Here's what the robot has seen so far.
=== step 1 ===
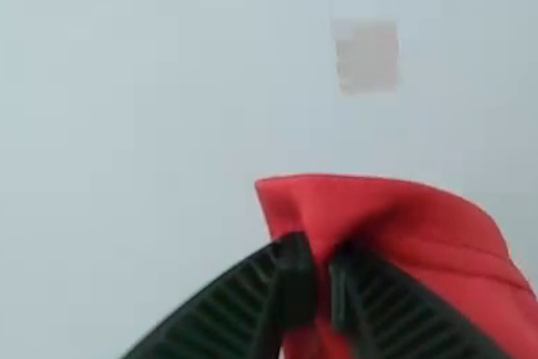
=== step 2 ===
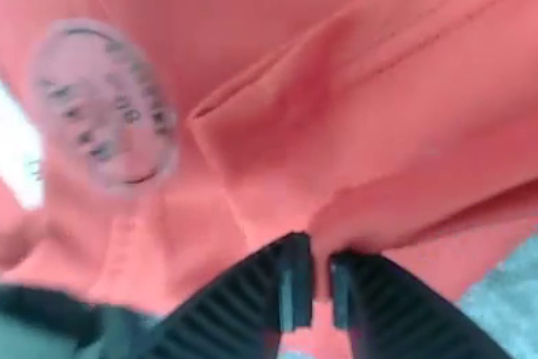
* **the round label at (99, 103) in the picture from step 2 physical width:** 4cm
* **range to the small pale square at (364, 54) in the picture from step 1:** 58cm
